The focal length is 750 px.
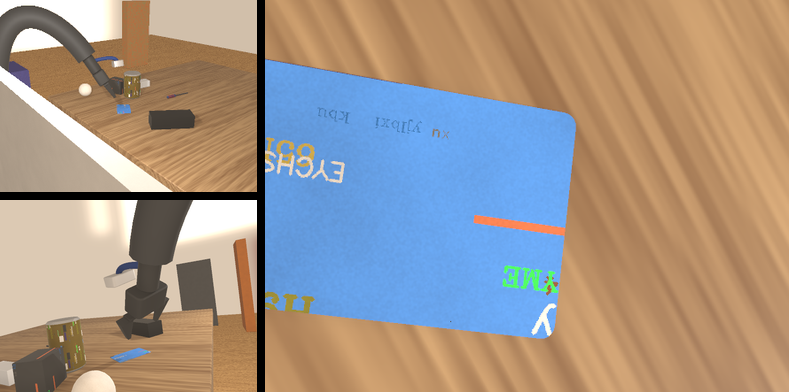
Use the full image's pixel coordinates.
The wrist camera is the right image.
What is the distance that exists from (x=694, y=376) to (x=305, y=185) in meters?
0.102

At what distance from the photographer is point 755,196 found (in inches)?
7.61

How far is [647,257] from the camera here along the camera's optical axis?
0.603ft

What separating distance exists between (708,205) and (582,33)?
0.173 feet

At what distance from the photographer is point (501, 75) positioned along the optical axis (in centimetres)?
17.9

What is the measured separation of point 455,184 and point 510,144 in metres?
0.017

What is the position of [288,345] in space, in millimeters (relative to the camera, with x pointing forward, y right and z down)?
(160, -51, 32)

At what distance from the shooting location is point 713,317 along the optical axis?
0.186 metres

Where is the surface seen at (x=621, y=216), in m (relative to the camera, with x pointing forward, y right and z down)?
(0.183, 0.023, 0.005)

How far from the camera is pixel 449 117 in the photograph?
174 mm

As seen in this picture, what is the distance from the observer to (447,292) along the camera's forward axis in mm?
169

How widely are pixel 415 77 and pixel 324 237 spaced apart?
0.042 m

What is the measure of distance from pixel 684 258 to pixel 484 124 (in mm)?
59

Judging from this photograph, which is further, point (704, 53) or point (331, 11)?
point (704, 53)

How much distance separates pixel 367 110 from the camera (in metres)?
0.169

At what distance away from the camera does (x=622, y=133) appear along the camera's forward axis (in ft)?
0.609

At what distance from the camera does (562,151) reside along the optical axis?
18.0 cm

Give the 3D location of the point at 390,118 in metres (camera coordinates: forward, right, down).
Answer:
(0.170, -0.031, -0.018)
